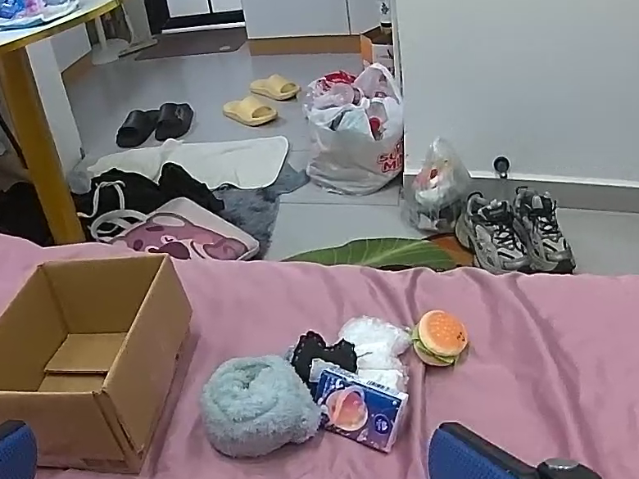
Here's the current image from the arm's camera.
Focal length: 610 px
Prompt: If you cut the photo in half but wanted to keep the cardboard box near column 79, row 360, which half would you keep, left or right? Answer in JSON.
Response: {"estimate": "left"}

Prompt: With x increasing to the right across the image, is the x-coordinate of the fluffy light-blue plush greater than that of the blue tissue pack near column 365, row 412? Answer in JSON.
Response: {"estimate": "no"}

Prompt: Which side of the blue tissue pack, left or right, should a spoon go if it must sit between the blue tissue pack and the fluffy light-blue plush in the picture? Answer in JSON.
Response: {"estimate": "left"}

